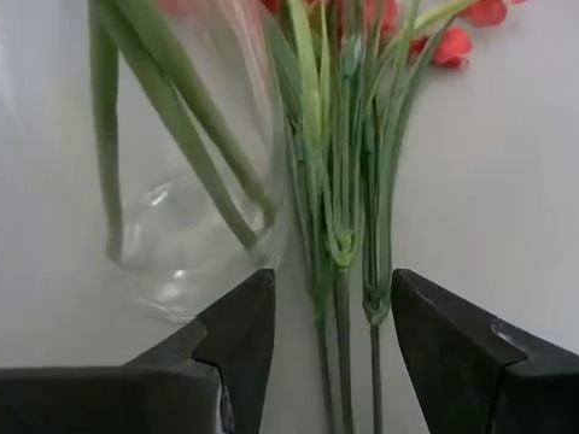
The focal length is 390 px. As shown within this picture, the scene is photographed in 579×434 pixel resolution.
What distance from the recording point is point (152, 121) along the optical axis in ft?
0.514

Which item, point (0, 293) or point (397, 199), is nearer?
point (0, 293)

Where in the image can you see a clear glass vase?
(191, 229)

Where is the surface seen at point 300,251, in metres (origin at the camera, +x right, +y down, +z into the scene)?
(0.004, 0.012, 0.135)

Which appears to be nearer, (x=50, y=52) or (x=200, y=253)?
(x=200, y=253)

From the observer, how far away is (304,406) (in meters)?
0.111

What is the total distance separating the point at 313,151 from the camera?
0.139m

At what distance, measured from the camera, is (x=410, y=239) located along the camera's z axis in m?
0.139

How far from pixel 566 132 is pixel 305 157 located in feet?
0.399

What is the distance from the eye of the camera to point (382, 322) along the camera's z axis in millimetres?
125

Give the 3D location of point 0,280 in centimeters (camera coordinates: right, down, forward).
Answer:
(-8.9, 2.0, 12.1)

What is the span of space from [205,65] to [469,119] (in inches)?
4.58

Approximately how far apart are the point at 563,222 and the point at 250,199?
4.73 inches

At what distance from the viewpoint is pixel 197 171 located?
14.2cm

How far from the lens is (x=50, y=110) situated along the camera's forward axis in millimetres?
155

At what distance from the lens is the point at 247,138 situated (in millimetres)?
154

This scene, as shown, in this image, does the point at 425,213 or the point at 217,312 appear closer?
the point at 217,312

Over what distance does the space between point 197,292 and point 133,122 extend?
7.6 centimetres
